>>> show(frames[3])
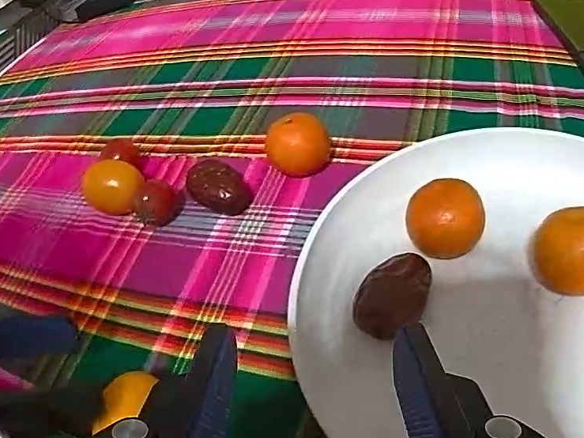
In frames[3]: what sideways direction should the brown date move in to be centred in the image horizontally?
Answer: Left
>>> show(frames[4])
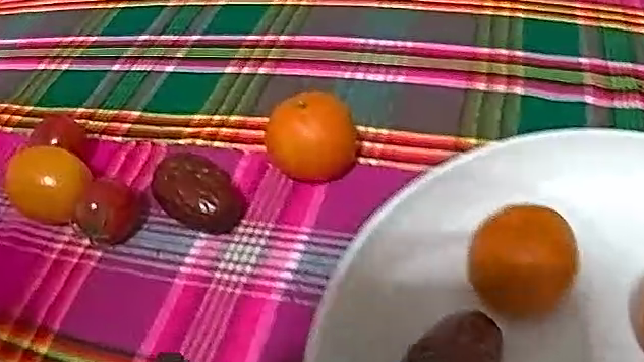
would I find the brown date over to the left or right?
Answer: Left
